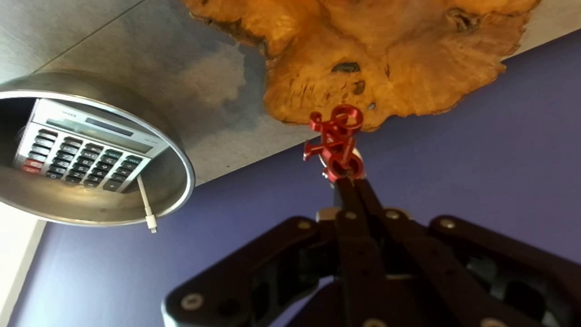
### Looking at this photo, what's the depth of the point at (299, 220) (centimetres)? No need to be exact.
approx. 12 cm

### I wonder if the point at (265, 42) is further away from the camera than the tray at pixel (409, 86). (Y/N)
N

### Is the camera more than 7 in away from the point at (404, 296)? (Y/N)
N

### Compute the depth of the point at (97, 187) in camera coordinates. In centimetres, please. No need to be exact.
approx. 37 cm

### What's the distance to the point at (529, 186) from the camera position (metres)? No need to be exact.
approx. 0.33 m

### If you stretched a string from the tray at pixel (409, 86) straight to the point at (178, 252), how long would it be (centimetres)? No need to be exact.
approx. 37 cm

